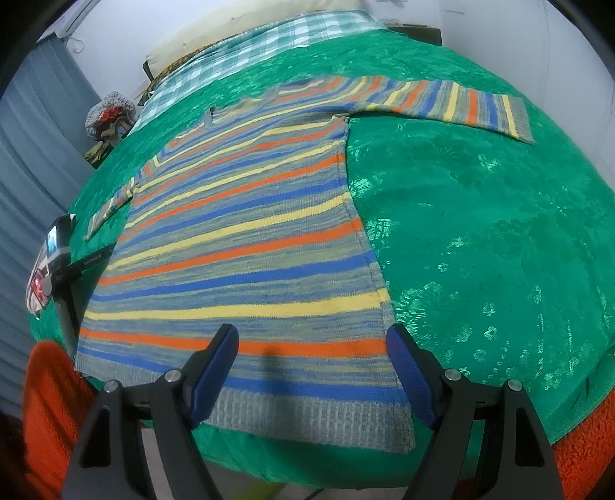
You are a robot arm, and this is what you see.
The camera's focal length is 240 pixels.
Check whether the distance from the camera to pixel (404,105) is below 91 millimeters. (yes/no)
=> no
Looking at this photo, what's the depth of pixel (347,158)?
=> 8.1 inches
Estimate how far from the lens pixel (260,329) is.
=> 5.8 inches
